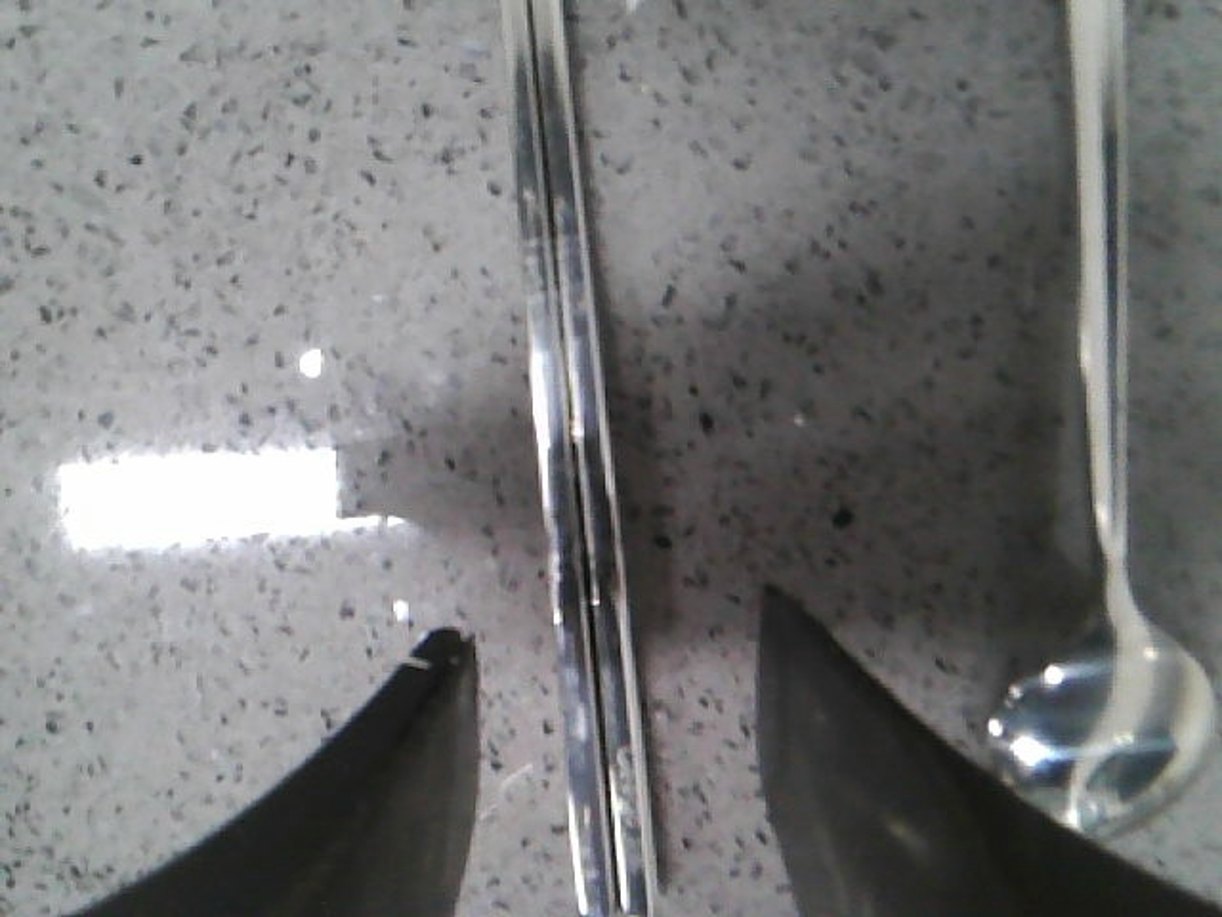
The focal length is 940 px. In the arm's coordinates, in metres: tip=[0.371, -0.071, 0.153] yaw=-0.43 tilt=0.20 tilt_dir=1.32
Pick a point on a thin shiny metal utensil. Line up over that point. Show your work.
Thin shiny metal utensil: at (604, 734)
Going straight down, the gripper lands at: (634, 591)
Gap right in the image ≈ -0.005 m
Gap up in the image ≈ -0.025 m
Image right, in the arm's axes = (cos(yaw), sin(yaw)) = (cos(-0.43), sin(-0.43)) = (0.909, -0.417)
Image up, in the arm's axes = (-sin(yaw), cos(yaw)) = (0.417, 0.909)
Move = gap right × image right + gap up × image up = -0.005 × (0.909, -0.417) + (-0.025) × (0.417, 0.909) = (-0.015, -0.021) m
Target = tip + move = (0.371, -0.071) + (-0.015, -0.021) = (0.356, -0.092) m
Length of the move = √((-0.015)² + (-0.021)²) = 0.026 m
Already lined up (within 0.02 m)? 0.026 ≥ 0.02, so no
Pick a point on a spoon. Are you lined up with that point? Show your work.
Spoon: at (1100, 734)
Going straight down, the gripper lands at: (634, 591)
Gap right in the image ≈ 0.076 m
Gap up in the image ≈ -0.024 m
Image right, in the arm's axes = (cos(yaw), sin(yaw)) = (cos(-0.43), sin(-0.43)) = (0.909, -0.417)
Image up, in the arm's axes = (-sin(yaw), cos(yaw)) = (0.417, 0.909)
Move = gap right × image right + gap up × image up = 0.076 × (0.909, -0.417) + (-0.024) × (0.417, 0.909) = (0.059, -0.054) m
Target = tip + move = (0.371, -0.071) + (0.059, -0.054) = (0.430, -0.125) m
Length of the move = √(0.059² + (-0.054)²) = 0.080 m
Lined up (within 0.02 m)? 0.080 ≥ 0.02, so no
